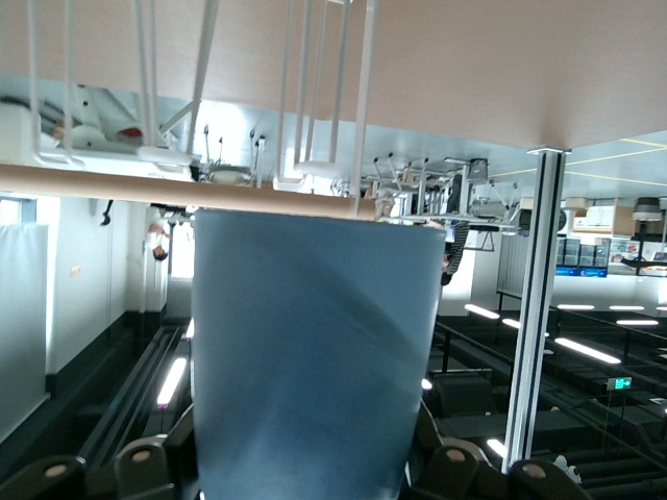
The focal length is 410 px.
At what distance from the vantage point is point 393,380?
104 millimetres

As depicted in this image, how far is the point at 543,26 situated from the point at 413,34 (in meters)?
0.106

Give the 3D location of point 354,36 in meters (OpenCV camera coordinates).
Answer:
(0.016, -0.196, 0.361)

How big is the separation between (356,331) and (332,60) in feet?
1.318

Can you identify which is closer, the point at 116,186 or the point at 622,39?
the point at 116,186

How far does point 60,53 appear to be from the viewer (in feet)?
1.544

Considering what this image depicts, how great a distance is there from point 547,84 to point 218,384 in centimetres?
49.5

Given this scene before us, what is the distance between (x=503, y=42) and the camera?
363mm

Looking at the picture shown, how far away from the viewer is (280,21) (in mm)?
353

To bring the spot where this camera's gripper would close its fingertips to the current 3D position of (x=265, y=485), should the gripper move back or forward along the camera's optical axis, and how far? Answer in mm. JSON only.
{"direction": "back", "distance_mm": 60}

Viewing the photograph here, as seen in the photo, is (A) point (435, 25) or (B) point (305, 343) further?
(A) point (435, 25)

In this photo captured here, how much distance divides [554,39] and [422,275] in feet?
1.161

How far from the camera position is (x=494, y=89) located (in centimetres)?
48.3

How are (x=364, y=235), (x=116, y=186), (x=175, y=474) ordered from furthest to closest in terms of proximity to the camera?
(x=116, y=186), (x=175, y=474), (x=364, y=235)

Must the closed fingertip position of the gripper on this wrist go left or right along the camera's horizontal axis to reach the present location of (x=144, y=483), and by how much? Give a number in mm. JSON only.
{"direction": "left", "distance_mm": 34}

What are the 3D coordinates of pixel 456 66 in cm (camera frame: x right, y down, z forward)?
(12.7, -19.9, 42.4)

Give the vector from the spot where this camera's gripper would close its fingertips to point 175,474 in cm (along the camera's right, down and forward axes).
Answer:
(-3.5, 0.0, -5.1)

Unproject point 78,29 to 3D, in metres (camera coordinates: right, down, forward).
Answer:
(-0.260, -0.227, 0.404)

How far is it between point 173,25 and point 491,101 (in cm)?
38.8

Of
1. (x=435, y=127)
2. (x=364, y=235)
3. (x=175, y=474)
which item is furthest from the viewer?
(x=435, y=127)

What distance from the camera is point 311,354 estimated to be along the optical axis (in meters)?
0.097

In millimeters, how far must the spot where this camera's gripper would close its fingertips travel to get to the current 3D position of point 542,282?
770

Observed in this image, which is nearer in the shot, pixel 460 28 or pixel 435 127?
pixel 460 28

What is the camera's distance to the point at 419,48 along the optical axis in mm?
387

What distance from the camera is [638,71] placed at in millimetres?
395

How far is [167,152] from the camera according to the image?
237 mm

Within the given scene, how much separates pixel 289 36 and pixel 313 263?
13.23 inches
